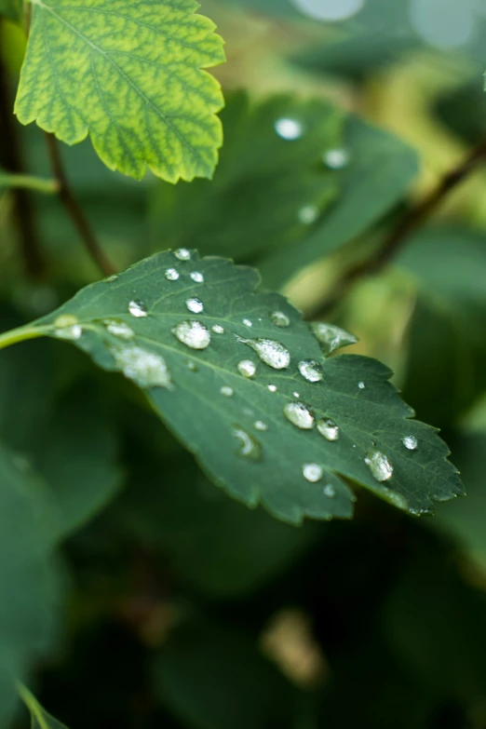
Q: Please report the distance between the lens and the dark green leaf near (263, 402). I need it in m.
A: 0.105 meters
Q: What is the Euclidean distance between the reflective water bead near (142, 367) and the surface at (294, 360) in m?
A: 0.017 meters
Q: what is distance of the reflective water bead near (142, 367) to the camera
I need it in m.
A: 0.103 meters
